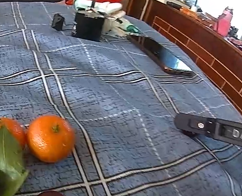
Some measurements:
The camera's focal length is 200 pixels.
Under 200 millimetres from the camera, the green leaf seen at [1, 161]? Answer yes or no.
Yes.

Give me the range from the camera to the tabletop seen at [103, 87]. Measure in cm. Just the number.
24.4

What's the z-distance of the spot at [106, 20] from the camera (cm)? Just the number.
40.4

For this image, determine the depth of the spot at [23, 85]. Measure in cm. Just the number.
20.3

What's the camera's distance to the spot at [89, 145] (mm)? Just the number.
170

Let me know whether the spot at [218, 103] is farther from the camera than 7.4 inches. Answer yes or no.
Yes.

